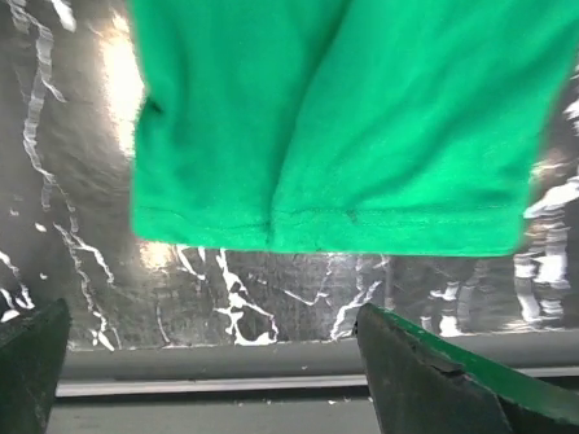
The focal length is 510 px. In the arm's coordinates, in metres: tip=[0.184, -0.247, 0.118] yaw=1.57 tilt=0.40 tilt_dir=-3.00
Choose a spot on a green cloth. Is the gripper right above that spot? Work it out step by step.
Green cloth: at (354, 90)
Where the gripper would land: (229, 196)
Error right in the image ≈ 0.051 m
Error up in the image ≈ 0.051 m
Image right, in the arm's axes = (cos(yaw), sin(yaw)) = (cos(1.57), sin(1.57)) = (0.001, 1.000)
Image up, in the arm's axes = (-sin(yaw), cos(yaw)) = (-1.000, 0.001)
Move = error right × image right + error up × image up = 0.051 × (0.001, 1.000) + 0.051 × (-1.000, 0.001) = (-0.051, 0.051) m
Goal = tip + move = (0.184, -0.247) + (-0.051, 0.051) = (0.133, -0.196) m
Length of the move = √((-0.051)² + 0.051²) = 0.072 m
Lined up (within 0.02 m)? 0.072 ≥ 0.02, so no
